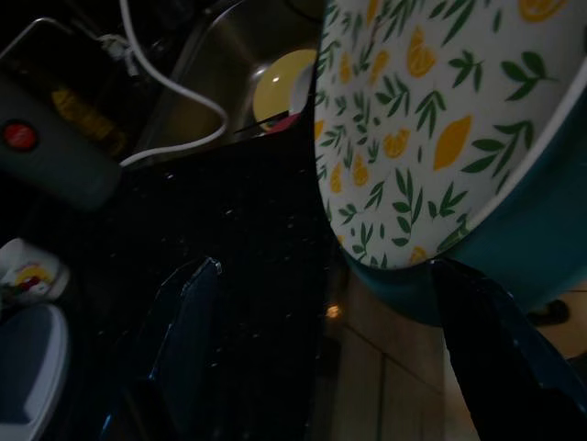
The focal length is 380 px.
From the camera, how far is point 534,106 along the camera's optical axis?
0.303ft

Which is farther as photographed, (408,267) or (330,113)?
(330,113)

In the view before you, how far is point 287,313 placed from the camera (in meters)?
0.337

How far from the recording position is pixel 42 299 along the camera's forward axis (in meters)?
0.530

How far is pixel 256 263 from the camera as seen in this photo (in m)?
0.387

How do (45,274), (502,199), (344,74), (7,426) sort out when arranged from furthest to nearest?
(45,274) → (7,426) → (344,74) → (502,199)

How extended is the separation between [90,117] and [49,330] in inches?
14.88

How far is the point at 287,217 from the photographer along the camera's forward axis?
0.396 m

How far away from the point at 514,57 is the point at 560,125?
3.0cm

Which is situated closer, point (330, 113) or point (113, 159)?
point (330, 113)

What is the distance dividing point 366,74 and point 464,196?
4.54 inches

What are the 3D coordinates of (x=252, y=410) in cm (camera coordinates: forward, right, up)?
(30.8, -3.8, -16.2)

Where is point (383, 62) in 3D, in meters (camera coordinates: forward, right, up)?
(0.185, 0.043, 0.077)

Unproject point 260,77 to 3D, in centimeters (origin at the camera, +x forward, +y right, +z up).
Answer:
(98.0, -10.1, 36.7)

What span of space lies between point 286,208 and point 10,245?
431 mm

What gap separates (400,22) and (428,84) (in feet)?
0.156

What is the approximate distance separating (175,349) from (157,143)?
0.715 meters

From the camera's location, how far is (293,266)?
35.9 centimetres

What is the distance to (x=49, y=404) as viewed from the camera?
0.429 metres

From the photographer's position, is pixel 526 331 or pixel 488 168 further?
pixel 488 168

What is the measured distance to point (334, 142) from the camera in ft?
0.760

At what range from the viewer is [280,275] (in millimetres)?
363

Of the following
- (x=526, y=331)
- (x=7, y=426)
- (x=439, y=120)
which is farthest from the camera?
(x=7, y=426)
